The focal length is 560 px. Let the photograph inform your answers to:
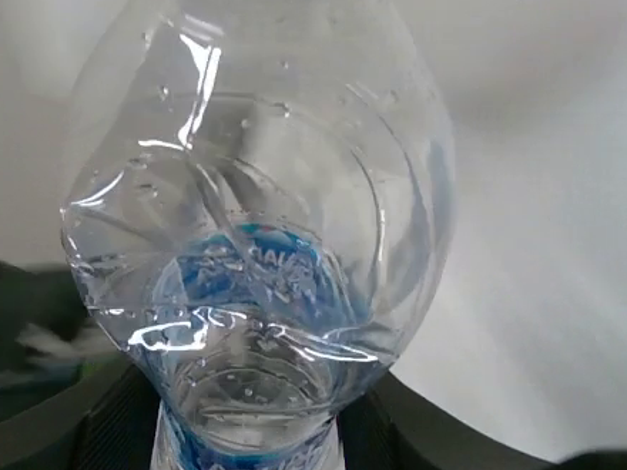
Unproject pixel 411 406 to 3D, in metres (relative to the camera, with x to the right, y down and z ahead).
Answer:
(0.017, 0.030, 0.095)

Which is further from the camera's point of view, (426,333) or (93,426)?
(426,333)

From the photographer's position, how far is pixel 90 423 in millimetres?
82

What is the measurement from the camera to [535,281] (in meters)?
0.364

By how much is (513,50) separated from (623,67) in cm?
7.3

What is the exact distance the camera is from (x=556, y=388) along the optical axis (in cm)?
35.3

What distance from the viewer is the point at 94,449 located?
0.078m

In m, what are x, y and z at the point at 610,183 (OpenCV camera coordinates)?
(0.166, -0.028, 0.325)

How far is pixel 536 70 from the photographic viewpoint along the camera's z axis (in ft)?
1.186

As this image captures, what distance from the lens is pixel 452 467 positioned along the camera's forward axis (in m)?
0.064

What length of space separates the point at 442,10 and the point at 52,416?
0.407 metres

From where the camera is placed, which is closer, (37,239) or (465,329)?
(465,329)

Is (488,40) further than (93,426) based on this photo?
Yes

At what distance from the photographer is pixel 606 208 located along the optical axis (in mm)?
327

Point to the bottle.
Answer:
[255, 257]

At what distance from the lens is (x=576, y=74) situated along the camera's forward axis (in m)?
0.340

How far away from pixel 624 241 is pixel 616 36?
0.366 ft

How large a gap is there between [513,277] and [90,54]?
1.583ft
